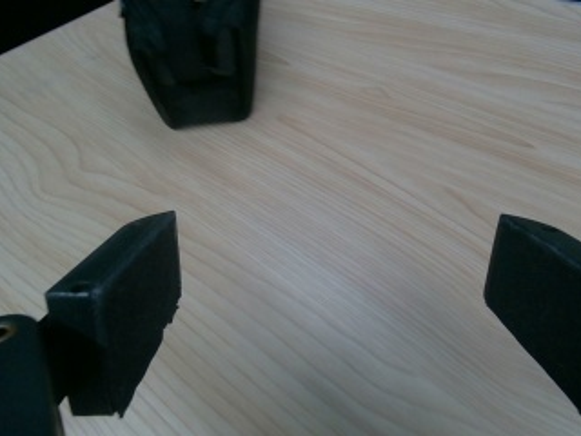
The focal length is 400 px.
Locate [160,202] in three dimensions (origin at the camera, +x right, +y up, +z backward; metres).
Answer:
(-0.072, 0.009, -0.220)

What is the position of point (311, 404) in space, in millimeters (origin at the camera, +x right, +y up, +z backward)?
(8, -70, -148)

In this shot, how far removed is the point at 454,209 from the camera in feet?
0.656

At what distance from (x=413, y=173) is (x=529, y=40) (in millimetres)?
173

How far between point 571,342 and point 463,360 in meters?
0.089

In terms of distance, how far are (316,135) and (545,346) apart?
187mm

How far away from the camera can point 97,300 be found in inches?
2.48

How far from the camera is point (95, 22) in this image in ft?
1.232

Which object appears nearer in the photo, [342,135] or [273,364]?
[273,364]

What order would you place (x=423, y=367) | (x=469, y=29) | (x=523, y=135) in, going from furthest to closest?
(x=469, y=29) > (x=523, y=135) > (x=423, y=367)

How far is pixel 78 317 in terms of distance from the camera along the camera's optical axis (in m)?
0.063

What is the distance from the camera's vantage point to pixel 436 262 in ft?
0.596

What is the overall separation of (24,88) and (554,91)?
0.388 m

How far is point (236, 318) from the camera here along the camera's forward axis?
0.172 meters

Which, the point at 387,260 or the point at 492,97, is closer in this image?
the point at 387,260

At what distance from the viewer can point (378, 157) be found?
22.9 centimetres

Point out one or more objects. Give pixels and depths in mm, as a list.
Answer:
- black pouch (189, 59): 219 mm

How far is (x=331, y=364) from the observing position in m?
0.157
